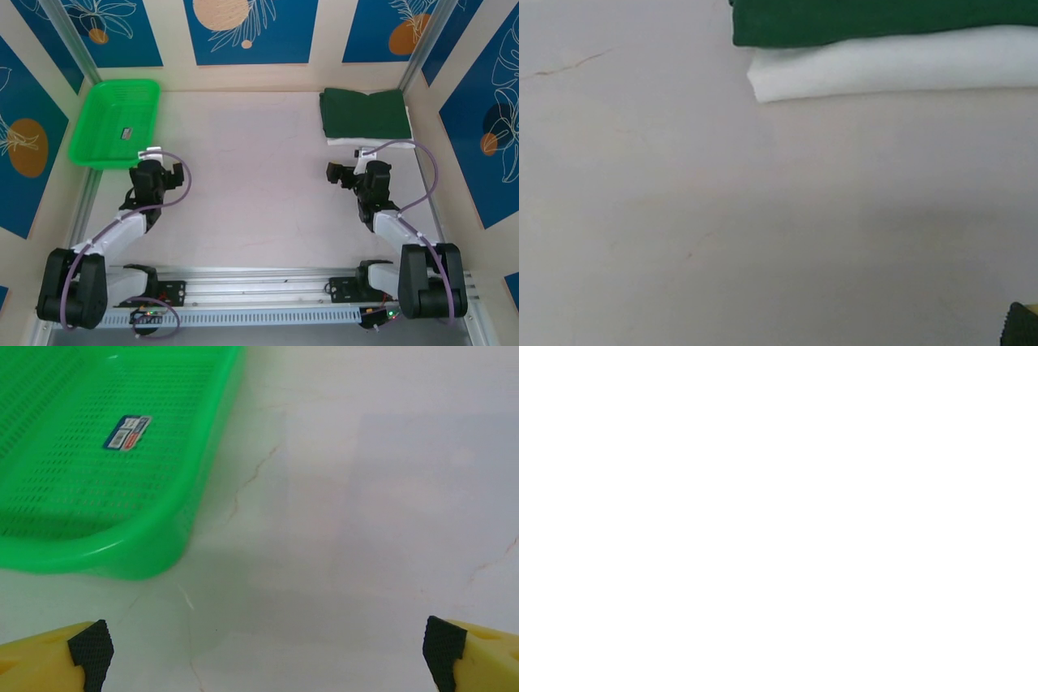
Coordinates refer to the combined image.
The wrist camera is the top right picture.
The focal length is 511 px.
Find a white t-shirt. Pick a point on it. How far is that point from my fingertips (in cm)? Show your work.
Where the fingertips would meet: at (752, 328), depth: about 9.4 cm
White t-shirt: at (941, 61), depth: about 24.3 cm
Forward = object depth - fingertip depth = 24.3 - 9.4 = 14.9 cm
Right of the fingertips: about 9.3 cm
Down from the fingertips: about -7.4 cm
Straight-line distance = sqrt(forward^2 + right^2 + down^2) = sqrt(14.9^2 + 9.3^2 + (-7.4)^2) = 19.1 cm
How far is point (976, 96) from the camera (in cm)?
24.2
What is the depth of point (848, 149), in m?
0.237
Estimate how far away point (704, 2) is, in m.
0.321
